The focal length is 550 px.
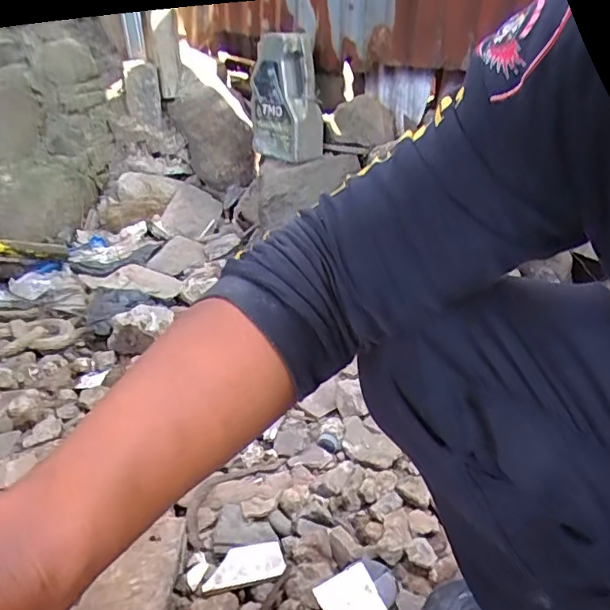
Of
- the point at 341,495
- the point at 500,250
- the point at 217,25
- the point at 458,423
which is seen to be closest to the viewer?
the point at 500,250

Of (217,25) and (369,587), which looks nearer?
(369,587)

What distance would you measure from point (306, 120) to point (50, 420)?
885 mm

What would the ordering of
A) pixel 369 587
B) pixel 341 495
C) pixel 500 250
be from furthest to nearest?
1. pixel 341 495
2. pixel 369 587
3. pixel 500 250

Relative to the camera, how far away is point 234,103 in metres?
1.739

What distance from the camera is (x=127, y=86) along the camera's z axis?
149.3 cm

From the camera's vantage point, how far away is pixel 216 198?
1.637 metres

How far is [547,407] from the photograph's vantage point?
0.323m

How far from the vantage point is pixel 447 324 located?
324 millimetres

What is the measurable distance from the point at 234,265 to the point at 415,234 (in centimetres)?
10.0

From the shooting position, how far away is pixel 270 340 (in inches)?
11.19

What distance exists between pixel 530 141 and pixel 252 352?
0.164 metres

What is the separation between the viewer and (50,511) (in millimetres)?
219

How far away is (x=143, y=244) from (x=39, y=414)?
0.664 metres

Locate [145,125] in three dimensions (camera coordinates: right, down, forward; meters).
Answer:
(-0.447, -0.505, 1.536)

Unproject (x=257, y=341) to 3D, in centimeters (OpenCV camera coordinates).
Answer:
(-2.4, 1.9, 28.1)

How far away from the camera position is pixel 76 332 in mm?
1183

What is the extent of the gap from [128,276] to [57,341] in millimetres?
261

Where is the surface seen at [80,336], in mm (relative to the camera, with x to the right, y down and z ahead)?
(-479, 67, 1166)

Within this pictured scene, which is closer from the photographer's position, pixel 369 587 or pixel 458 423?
pixel 458 423

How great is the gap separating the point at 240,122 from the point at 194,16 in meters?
0.423

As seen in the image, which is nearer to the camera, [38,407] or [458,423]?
[458,423]

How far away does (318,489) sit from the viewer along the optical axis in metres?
0.776
